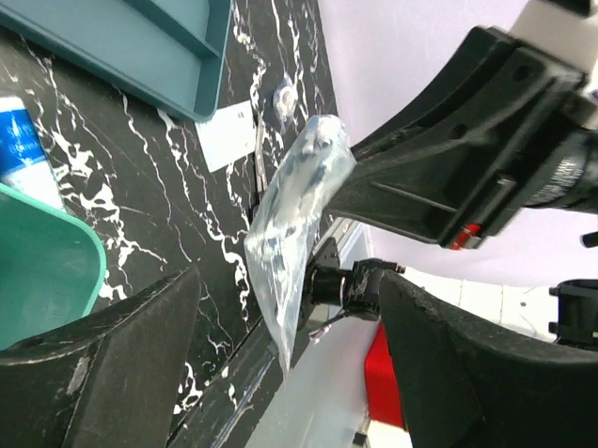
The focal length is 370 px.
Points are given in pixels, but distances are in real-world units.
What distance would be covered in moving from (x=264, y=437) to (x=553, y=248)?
0.618 meters

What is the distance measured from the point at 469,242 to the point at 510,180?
0.039 metres

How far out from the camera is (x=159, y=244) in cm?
34.5

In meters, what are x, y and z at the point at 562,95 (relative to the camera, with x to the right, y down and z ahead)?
(0.111, -0.054, 0.157)

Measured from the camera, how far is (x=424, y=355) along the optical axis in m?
0.092

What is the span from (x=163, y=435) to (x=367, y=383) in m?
0.875

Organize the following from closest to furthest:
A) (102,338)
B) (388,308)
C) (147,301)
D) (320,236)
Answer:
(102,338) < (147,301) < (388,308) < (320,236)

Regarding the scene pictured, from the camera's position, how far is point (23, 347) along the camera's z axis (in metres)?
0.066

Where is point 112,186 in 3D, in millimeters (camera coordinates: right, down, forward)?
(-155, -31, 301)

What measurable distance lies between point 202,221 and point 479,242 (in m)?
0.279

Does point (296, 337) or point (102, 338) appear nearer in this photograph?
point (102, 338)

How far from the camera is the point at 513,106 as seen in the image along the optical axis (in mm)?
156

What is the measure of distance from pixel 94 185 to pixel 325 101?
450 millimetres

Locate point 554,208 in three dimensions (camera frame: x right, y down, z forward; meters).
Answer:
(0.151, -0.009, 0.218)

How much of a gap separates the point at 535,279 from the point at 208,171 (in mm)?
693

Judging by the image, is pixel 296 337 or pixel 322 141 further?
pixel 296 337

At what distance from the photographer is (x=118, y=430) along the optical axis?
79 mm

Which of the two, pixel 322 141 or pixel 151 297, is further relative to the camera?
pixel 322 141

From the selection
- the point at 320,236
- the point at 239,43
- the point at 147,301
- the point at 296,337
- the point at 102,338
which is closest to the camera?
the point at 102,338

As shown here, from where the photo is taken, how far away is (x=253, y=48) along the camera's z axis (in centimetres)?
46.0

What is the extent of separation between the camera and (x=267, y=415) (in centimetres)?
51.8

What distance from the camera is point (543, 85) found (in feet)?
0.502

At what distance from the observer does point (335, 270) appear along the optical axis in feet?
1.961
